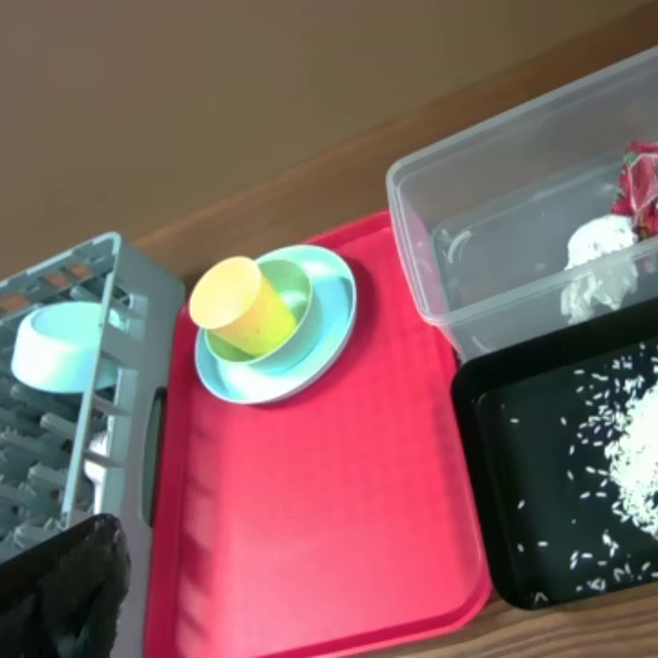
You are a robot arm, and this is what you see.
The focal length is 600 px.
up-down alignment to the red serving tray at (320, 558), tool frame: 0.289m down
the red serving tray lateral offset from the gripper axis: 0.073m to the left
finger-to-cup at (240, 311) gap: 0.448m
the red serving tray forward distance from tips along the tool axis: 0.277m
